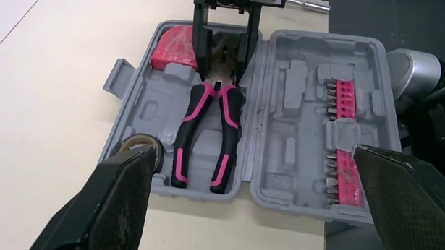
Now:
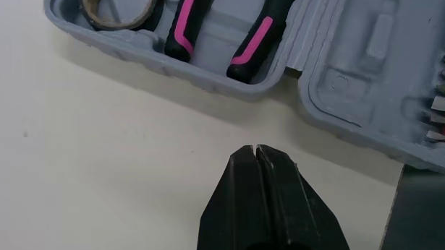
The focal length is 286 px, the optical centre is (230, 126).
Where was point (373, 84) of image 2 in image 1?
[293, 178]
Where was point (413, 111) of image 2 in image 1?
[320, 188]
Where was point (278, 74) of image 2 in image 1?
[238, 185]
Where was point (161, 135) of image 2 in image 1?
[176, 236]
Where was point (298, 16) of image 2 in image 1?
[242, 149]
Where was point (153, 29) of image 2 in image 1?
[160, 171]
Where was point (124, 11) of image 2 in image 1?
hidden
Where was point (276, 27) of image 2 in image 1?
[232, 158]
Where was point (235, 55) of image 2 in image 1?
[212, 180]
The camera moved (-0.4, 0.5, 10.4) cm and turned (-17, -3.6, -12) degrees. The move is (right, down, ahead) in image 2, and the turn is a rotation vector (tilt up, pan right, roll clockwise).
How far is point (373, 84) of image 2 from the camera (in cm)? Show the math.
Same point in image 1: (293, 178)
Lens distortion: small
With the camera's turn undone = (293, 178) rotated by (17, 3.6, 12) degrees = (308, 107)
Parallax in x = 308 - 373 = -65 px
Pixels from centre = 308 - 230 = 78 px
Depth = (focal length * move right - pixels from centre * move ahead) / parallax = (286 * (-0.4) - 78 * 10.4) / (-65) = (-114.4 - 811.2) / (-65) = -925.6 / (-65) = 14.2 cm
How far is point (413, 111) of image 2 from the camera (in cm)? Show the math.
Same point in image 1: (320, 188)
Lens distortion: small
With the camera's turn undone = (320, 188) rotated by (17, 3.6, 12) degrees = (331, 122)
Parallax in x = 331 - 413 = -82 px
Pixels from centre = 331 - 230 = 101 px
Depth = (focal length * move right - pixels from centre * move ahead) / parallax = (286 * (-0.4) - 101 * 10.4) / (-82) = (-114.4 - 1050.4) / (-82) = -1164.8 / (-82) = 14.2 cm
